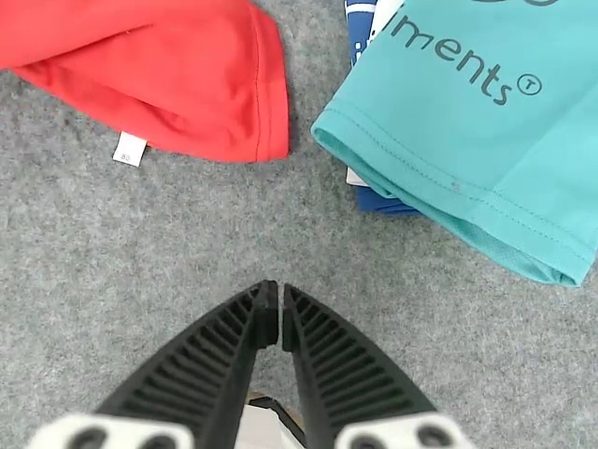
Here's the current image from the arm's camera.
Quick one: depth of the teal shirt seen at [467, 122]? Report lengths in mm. About 195 mm from the camera.
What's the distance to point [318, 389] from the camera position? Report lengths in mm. It's roughly 89 mm from the lens.
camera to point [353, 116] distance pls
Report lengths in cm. About 19.2 cm.
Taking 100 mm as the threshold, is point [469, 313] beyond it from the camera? yes
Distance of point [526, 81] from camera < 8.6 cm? no
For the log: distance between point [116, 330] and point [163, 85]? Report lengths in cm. Around 13.8 cm, point to point.
